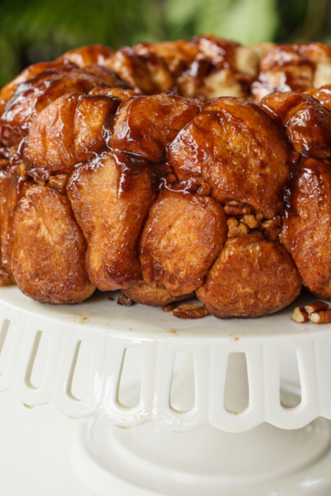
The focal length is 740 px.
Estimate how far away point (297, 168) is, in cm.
33.5
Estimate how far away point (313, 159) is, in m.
0.333
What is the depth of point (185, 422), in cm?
32.2
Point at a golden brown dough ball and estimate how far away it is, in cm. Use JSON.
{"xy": [112, 214], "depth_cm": 34.1}
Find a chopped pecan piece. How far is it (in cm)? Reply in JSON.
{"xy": [190, 311], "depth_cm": 35.0}
